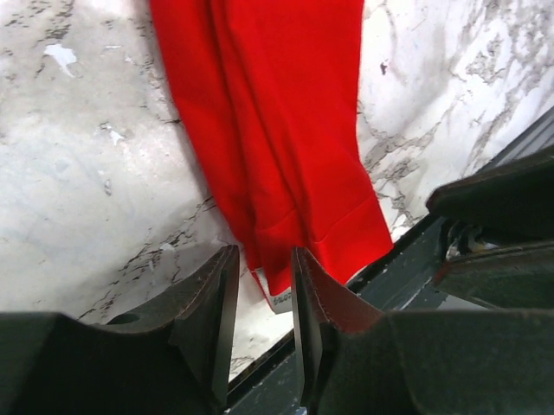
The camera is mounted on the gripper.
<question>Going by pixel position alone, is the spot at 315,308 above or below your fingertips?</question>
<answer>In the picture, the spot at 315,308 is below the fingertips.</answer>
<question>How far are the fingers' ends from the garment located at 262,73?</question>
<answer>Estimated at 0.07 m.</answer>
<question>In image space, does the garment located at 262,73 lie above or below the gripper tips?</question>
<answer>In the image, the garment located at 262,73 is above the gripper tips.</answer>
